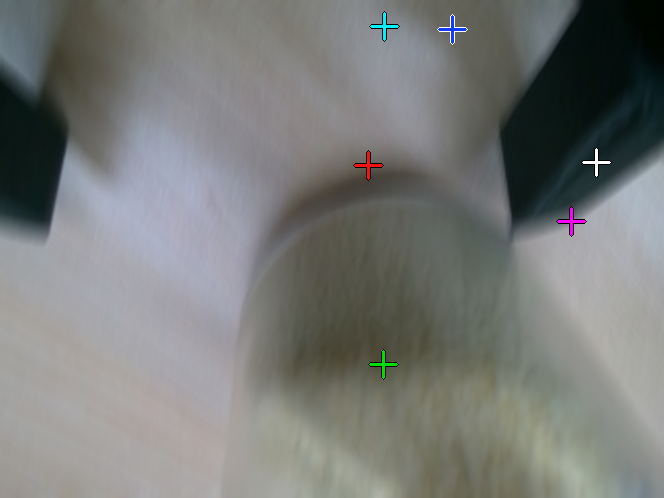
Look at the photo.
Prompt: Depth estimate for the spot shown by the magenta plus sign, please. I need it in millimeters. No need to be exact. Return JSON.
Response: {"result_mm": 139}

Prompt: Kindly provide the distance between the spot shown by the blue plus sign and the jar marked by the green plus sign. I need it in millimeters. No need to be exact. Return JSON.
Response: {"result_mm": 86}

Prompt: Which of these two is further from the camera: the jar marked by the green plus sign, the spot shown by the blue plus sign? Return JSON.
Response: {"result": "spot shown by the blue plus sign"}

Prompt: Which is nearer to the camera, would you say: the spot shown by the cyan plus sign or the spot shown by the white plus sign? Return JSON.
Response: {"result": "spot shown by the white plus sign"}

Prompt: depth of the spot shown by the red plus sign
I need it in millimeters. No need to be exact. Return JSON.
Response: {"result_mm": 128}

